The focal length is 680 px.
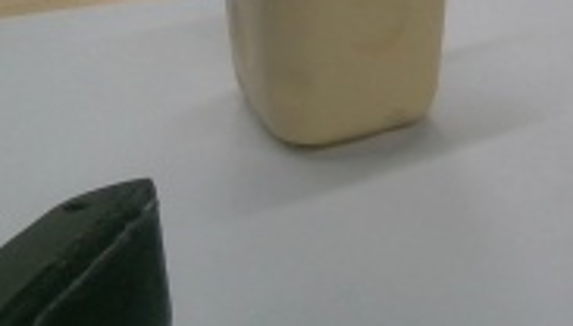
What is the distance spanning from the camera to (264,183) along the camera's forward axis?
29.0 cm

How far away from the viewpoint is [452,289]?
0.232 m

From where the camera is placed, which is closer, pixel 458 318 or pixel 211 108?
pixel 458 318

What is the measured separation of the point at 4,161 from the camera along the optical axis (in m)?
0.314

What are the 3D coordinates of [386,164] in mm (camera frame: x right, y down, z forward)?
(44, 1, 295)

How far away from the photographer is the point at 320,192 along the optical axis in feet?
0.924

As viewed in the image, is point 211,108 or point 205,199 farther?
point 211,108

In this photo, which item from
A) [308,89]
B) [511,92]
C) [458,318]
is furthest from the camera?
[511,92]

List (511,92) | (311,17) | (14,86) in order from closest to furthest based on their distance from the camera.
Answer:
(311,17)
(511,92)
(14,86)

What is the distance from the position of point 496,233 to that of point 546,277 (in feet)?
0.093

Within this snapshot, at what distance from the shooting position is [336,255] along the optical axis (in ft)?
0.824

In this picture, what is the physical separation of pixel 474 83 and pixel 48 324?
309mm

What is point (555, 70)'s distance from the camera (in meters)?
0.356

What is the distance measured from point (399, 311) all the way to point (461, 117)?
128 mm

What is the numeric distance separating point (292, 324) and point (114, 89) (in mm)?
182

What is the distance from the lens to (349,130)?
301mm

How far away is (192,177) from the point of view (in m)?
0.296

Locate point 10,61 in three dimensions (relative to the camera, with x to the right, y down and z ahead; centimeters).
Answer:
(-14.2, -5.4, 39.0)

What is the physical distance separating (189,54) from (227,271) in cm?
17.3

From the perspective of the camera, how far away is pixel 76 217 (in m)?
0.086

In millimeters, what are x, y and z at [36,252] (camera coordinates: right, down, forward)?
(-26, 9, 78)

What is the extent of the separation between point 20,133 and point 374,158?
0.525 ft

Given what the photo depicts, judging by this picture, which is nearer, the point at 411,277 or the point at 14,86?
the point at 411,277
